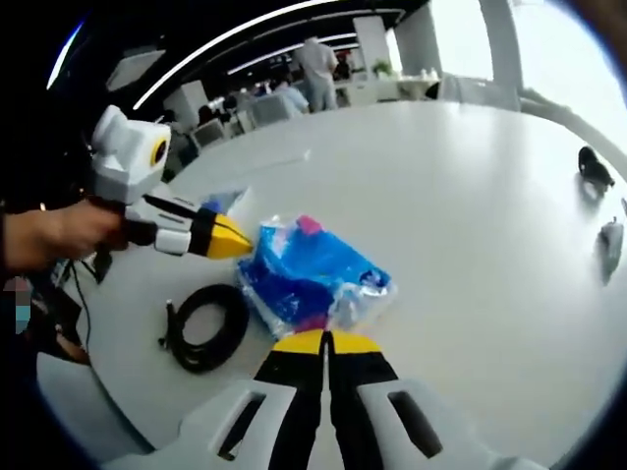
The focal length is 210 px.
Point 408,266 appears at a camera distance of 18.2 cm.
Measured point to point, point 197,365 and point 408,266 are 23.0 cm apart.
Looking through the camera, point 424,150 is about 34.3 cm away.
